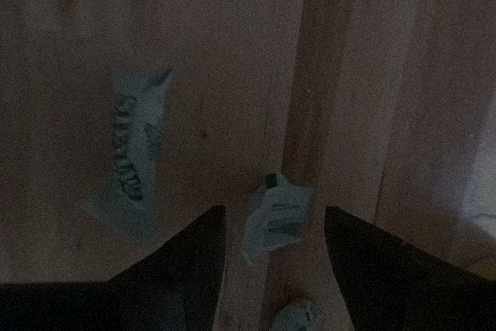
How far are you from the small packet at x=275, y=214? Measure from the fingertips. 0.7 cm
